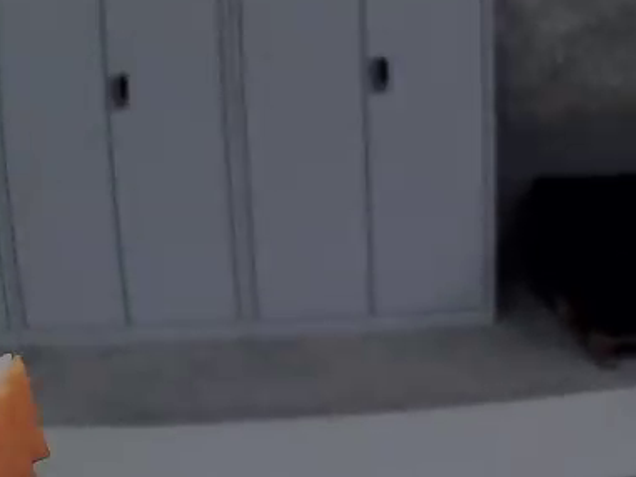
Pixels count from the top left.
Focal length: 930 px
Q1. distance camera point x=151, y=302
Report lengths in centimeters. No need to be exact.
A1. Roughly 356 cm.

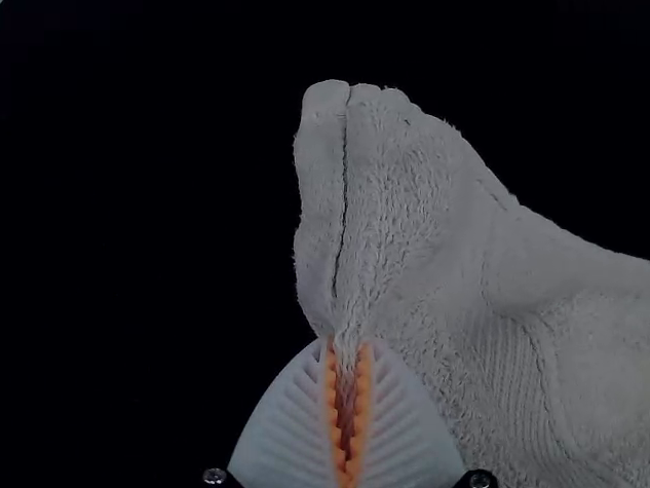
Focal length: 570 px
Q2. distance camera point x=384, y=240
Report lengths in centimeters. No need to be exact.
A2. Roughly 15 cm.

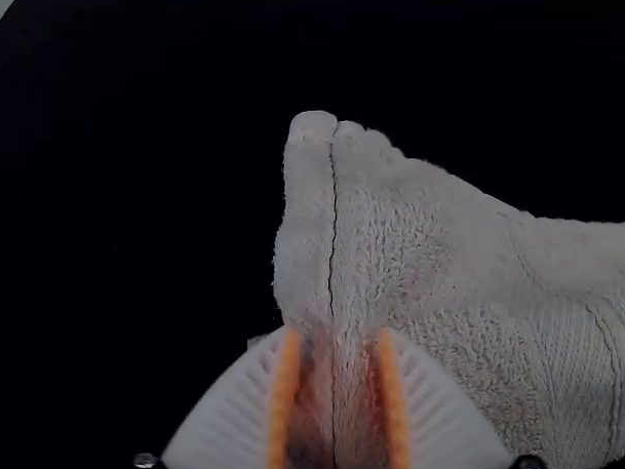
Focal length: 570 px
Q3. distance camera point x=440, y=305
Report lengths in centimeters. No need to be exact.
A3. Roughly 14 cm.

